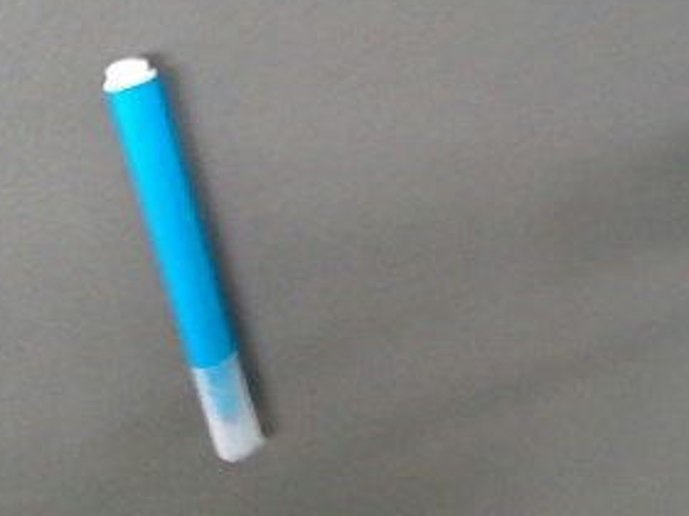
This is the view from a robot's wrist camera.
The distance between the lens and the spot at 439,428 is 316 mm.
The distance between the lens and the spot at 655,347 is 294 mm.
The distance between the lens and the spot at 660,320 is 290 mm.
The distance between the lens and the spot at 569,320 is 294 mm.
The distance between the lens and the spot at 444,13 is 263 mm.
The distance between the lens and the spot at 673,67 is 260 mm.
